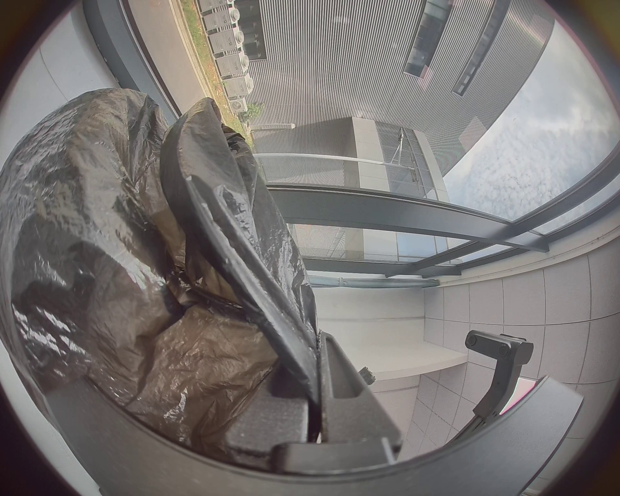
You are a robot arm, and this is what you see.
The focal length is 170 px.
Need the farther of the point at (347, 222) and the point at (420, 324) from the camera.
1. the point at (420, 324)
2. the point at (347, 222)

1

